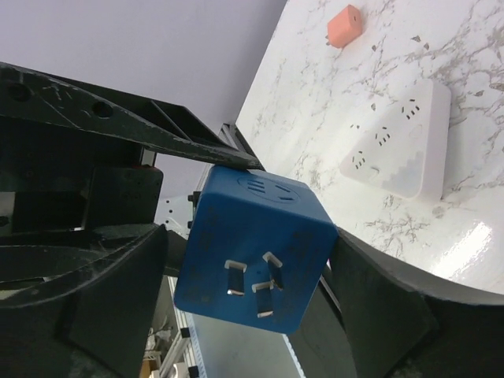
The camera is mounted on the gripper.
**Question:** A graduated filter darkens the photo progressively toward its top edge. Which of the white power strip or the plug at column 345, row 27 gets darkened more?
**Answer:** the plug

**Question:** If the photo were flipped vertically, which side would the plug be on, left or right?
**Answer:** right

